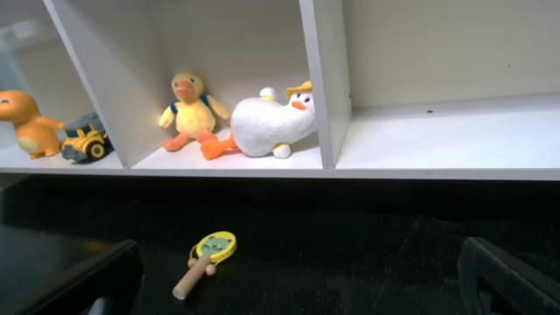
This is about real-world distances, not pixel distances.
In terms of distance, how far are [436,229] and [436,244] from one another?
0.95 inches

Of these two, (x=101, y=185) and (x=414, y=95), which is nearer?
(x=414, y=95)

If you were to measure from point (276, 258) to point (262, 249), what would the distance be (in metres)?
0.024

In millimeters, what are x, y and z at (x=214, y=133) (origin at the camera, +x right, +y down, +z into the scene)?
(-111, -47, 498)

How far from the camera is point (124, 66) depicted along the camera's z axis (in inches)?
16.95

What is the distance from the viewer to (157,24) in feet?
1.589

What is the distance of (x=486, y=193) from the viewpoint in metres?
0.360

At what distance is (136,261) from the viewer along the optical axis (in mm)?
91

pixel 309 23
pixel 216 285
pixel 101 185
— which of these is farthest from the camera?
pixel 101 185

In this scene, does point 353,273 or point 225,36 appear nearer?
point 353,273

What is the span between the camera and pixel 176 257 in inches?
14.43

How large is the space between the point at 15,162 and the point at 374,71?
2.322 ft

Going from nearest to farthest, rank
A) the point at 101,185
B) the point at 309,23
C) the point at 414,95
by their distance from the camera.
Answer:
the point at 309,23
the point at 414,95
the point at 101,185

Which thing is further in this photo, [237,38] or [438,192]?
[237,38]

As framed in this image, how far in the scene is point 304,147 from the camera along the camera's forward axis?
37.5 cm

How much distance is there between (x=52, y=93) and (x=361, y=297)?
804mm

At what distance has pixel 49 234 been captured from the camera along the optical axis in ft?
1.580

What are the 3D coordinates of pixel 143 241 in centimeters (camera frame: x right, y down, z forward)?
(-19.4, 11.6, 41.1)

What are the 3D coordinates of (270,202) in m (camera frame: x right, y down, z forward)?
(-0.012, 0.064, 0.435)

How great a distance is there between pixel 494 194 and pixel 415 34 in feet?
0.781

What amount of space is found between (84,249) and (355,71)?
49.2cm

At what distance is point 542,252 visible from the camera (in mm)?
273

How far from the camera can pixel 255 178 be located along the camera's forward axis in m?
0.504
